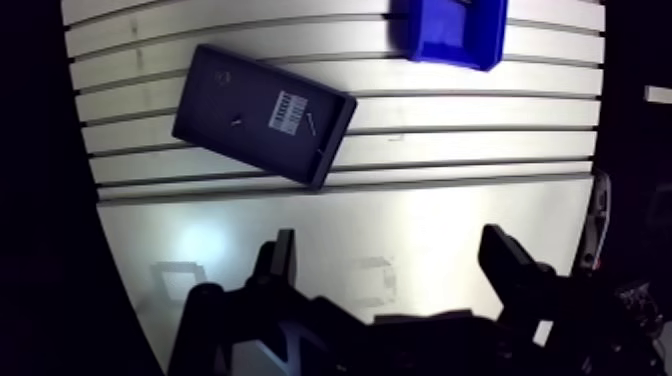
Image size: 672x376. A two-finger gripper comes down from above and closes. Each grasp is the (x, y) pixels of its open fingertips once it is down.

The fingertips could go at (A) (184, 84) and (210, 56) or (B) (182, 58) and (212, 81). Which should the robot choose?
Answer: B

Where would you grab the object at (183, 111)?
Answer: [[258, 74], [267, 51]]

